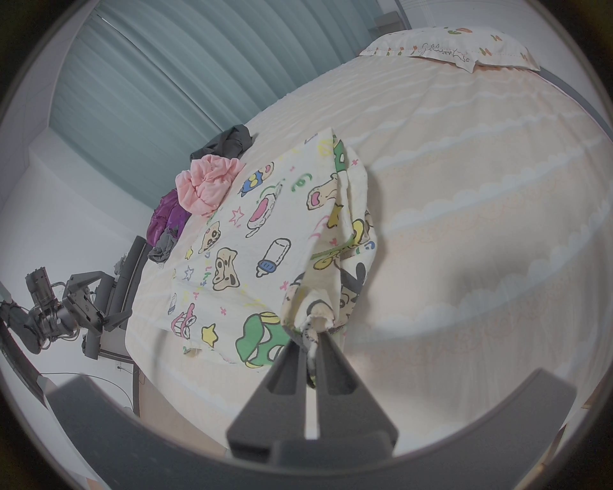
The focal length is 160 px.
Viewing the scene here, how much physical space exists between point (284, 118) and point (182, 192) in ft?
1.29

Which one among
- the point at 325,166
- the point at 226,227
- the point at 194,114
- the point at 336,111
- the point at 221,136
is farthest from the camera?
the point at 194,114

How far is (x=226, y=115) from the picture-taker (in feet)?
3.62

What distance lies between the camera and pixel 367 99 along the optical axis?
9.92 inches

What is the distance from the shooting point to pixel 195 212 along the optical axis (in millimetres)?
333

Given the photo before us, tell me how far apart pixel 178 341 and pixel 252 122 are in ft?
3.56

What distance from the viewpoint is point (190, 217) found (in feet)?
1.59

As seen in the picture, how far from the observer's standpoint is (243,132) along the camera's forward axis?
0.47 m

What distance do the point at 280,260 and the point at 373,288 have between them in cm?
6.9

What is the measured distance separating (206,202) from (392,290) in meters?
0.38

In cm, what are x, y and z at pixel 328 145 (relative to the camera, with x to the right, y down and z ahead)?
(1.9, -9.0, 13.4)

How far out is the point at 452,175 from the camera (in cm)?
11.1

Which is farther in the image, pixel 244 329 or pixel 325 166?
pixel 325 166

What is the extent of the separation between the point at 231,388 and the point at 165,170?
7.295 ft

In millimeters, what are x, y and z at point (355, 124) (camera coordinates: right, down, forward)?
(79, -194, 222)

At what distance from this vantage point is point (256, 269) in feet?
0.41

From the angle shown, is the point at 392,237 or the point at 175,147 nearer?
the point at 392,237

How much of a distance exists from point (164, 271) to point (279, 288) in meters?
0.53

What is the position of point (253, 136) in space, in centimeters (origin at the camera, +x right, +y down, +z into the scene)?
(-20.6, -42.4, 55.7)

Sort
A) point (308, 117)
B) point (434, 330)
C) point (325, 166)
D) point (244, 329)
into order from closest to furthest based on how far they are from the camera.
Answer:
point (434, 330) → point (244, 329) → point (325, 166) → point (308, 117)

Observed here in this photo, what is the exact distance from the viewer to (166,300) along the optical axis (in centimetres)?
31.0

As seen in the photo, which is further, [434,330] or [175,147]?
[175,147]

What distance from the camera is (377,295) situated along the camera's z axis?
0.11 meters
